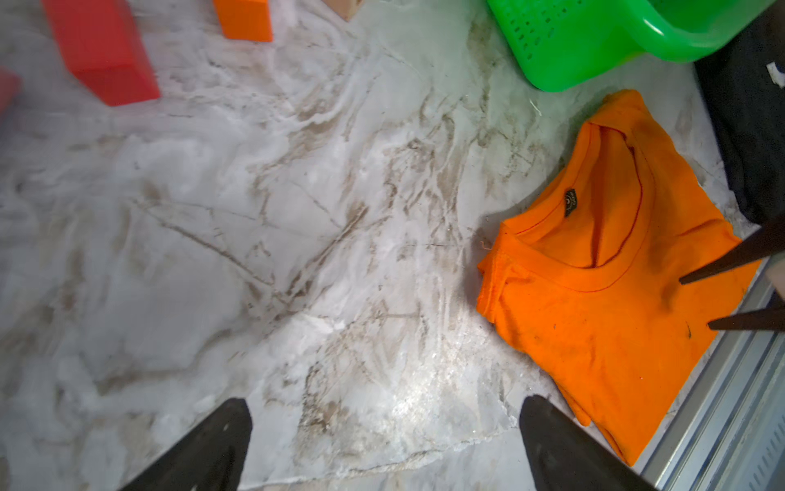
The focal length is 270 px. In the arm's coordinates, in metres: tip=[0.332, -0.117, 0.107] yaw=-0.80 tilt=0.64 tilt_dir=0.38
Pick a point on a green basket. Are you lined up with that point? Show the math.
Green basket: pixel (568, 38)
Going straight down, the gripper lands at: (351, 350)
Error right in the image ≈ 0.146 m
Error up in the image ≈ 0.204 m
Image right, in the arm's axes = (cos(yaw), sin(yaw)) = (cos(-0.80), sin(-0.80)) = (0.697, -0.717)
Image up, in the arm's axes = (-sin(yaw), cos(yaw)) = (0.717, 0.697)
Move = error right × image right + error up × image up = 0.146 × (0.697, -0.717) + 0.204 × (0.717, 0.697) = (0.248, 0.038) m
Goal = tip + move = (0.332, -0.117) + (0.248, 0.038) = (0.580, -0.079) m
Distance to move = √(0.248² + 0.038²) = 0.251 m
Lined up (within 0.02 m)? 0.251 ≥ 0.02, so no
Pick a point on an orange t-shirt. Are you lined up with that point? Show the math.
Orange t-shirt: pixel (584, 299)
Going straight down, the gripper lands at: (351, 350)
Error right in the image ≈ 0.195 m
Error up in the image ≈ 0.028 m
Image right, in the arm's axes = (cos(yaw), sin(yaw)) = (cos(-0.80), sin(-0.80)) = (0.697, -0.717)
Image up, in the arm's axes = (-sin(yaw), cos(yaw)) = (0.717, 0.697)
Move = error right × image right + error up × image up = 0.195 × (0.697, -0.717) + 0.028 × (0.717, 0.697) = (0.156, -0.120) m
Goal = tip + move = (0.332, -0.117) + (0.156, -0.120) = (0.488, -0.237) m
Distance to move = √(0.156² + (-0.120)²) = 0.197 m
Lined up (within 0.02 m)? 0.197 ≥ 0.02, so no
